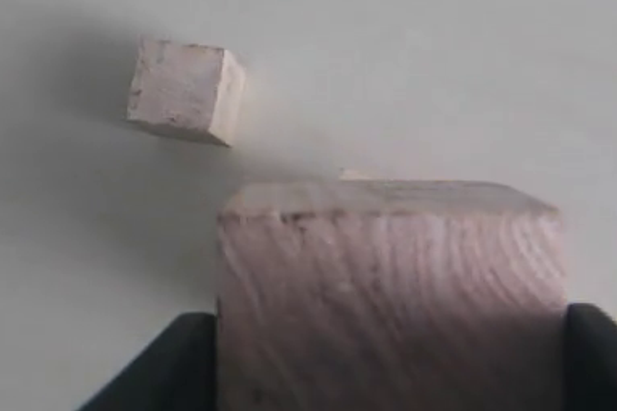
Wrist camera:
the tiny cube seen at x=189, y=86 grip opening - 50 mm
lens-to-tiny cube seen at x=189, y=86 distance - 352 mm
